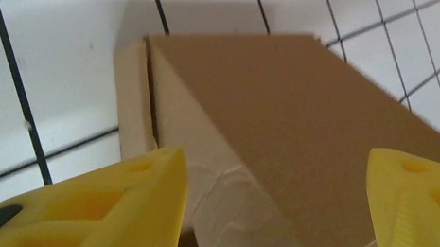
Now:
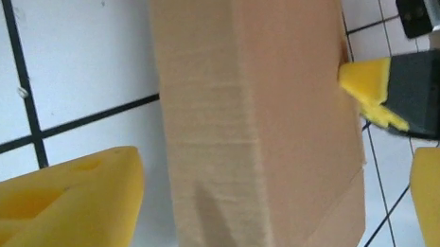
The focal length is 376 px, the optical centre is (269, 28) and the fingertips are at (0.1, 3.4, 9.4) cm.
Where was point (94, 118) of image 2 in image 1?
[87, 141]
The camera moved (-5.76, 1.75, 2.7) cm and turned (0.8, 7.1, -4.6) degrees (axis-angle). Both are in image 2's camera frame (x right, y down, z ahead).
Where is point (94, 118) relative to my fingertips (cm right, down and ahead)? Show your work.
In image 1: (87, 141)
Lens distortion: small
Without the rotation = (87, 141) rotated by (-0.8, -7.1, 4.6) degrees = (15, 137)
Shift in x = 15 − 94 = -79 px
Pixels from centre = 15 − 269 = -254 px
Depth = (focal length × move right − pixels from centre × move ahead) / shift = (376 × (-5.76) − (-254) × 2.7) / (-79) = (-2165.76 − (-685.8)) / (-79) = -1479.96 / (-79) = 18.7 cm
Right of the camera = (x − centre x) × depth / focal length = (94 − 269) × 18.7 / 376 = -8.7 cm
Down from the camera = (y − centre y) × depth / focal length = (118 − 28) × 18.7 / 376 = 4.5 cm
From the fingertips = (right, down, depth) − fingertips = (-8.7, 4.5, 18.7) − (0.1, 3.4, 9.4) = (-8.8, 1.1, 9.3) cm
Between the fingers? no
